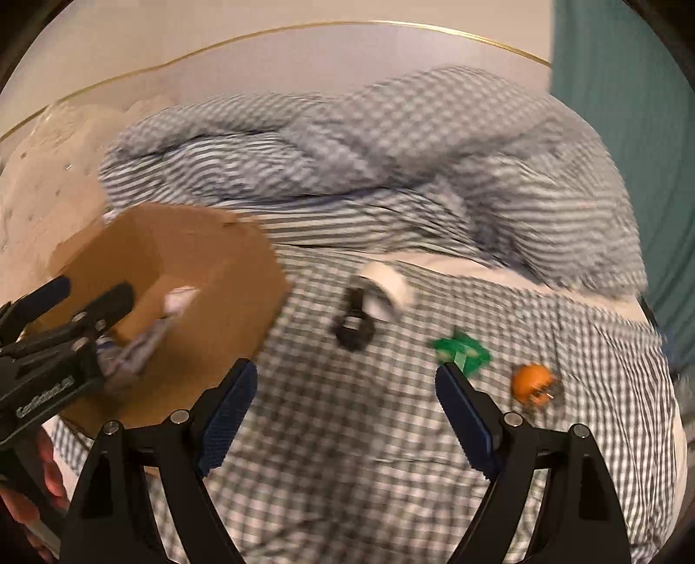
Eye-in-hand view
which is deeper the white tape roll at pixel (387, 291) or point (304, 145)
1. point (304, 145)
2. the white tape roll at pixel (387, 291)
1. point (304, 145)
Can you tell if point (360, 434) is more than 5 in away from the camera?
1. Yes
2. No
1. Yes
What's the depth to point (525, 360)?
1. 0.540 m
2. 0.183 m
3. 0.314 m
3. 0.314 m
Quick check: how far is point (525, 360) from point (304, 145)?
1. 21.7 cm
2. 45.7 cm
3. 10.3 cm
2. 45.7 cm
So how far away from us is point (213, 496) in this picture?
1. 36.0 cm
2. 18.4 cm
2. 18.4 cm
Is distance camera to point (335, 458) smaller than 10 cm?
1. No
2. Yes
1. No
